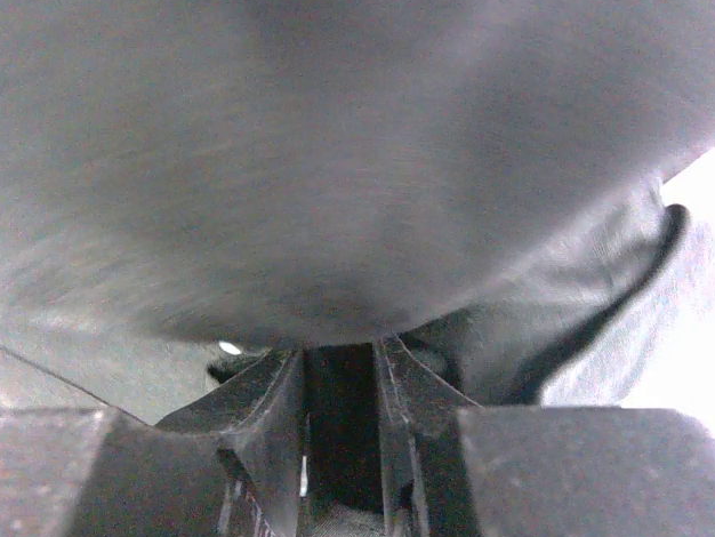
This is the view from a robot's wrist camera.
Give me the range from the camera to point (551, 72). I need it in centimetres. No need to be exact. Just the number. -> 11
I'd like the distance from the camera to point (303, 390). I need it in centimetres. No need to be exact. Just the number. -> 12
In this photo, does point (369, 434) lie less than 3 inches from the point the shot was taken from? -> no
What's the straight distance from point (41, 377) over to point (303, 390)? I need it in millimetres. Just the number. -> 88
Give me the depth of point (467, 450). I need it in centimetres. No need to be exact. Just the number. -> 3
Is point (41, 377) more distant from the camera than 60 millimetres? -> yes
